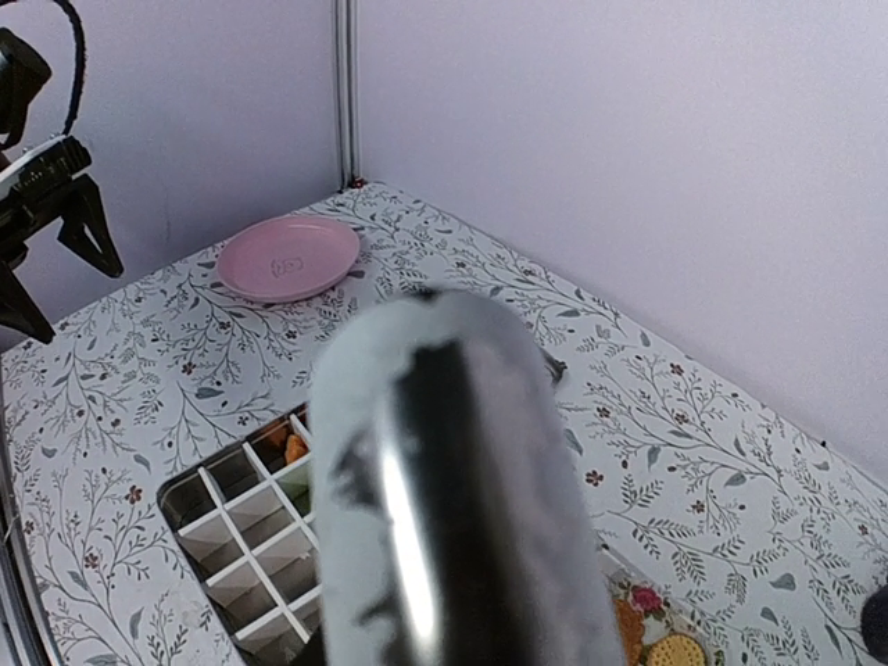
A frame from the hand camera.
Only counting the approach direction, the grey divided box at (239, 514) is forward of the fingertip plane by 16.7 cm.
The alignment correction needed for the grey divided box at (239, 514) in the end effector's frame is 15.7 cm to the left and 17.5 cm down.
